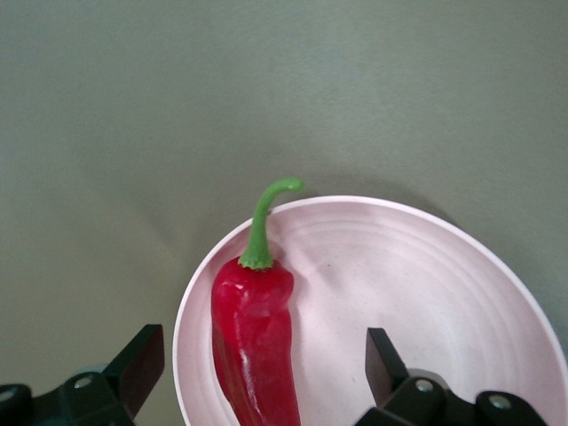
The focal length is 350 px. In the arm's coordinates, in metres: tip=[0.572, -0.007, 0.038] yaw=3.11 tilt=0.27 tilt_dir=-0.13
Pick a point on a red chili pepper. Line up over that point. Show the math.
Red chili pepper: at (253, 341)
Where the gripper would land: (270, 339)
Gap right in the image ≈ -0.008 m
Gap up in the image ≈ 0.001 m
Image right, in the arm's axes = (cos(yaw), sin(yaw)) = (cos(3.11), sin(3.11)) = (-1.000, 0.032)
Image up, in the arm's axes = (-sin(yaw), cos(yaw)) = (-0.032, -1.000)
Move = gap right · image right + gap up · image up = -0.008 · (-1.000, 0.032) + 0.001 · (-0.032, -1.000) = (0.008, -0.001) m
New position = tip + move = (0.572, -0.007) + (0.008, -0.001) = (0.580, -0.008) m
Distance to move = √(0.008² + (-0.001)²) = 0.008 m
Lined up already (within 0.02 m)? 0.008 < 0.02, so yes
